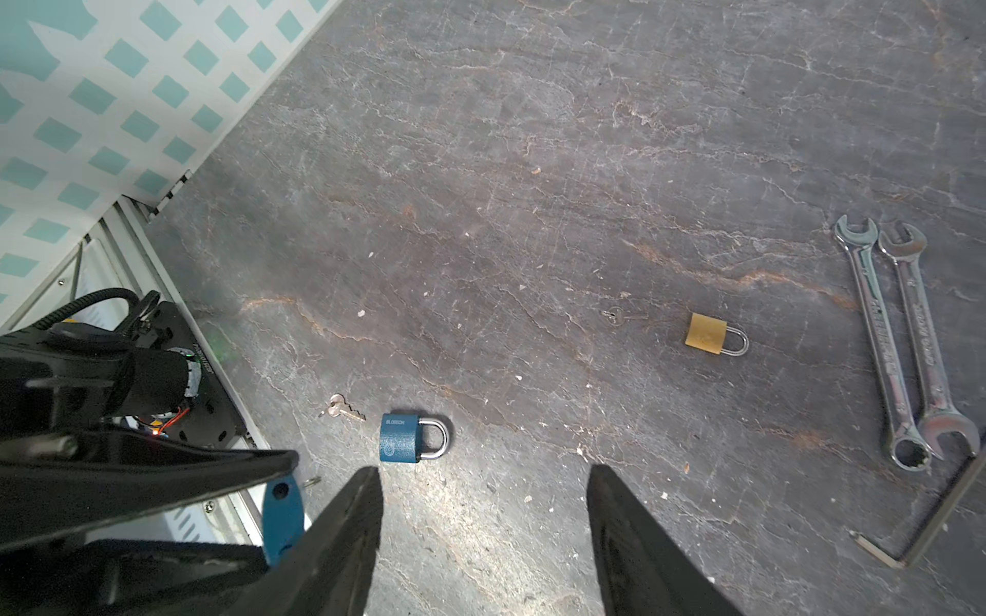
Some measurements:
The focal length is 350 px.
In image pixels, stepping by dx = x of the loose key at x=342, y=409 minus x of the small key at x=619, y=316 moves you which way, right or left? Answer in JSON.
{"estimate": "left"}
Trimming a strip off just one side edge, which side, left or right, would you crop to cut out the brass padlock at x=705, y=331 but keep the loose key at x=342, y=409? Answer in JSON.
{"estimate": "right"}
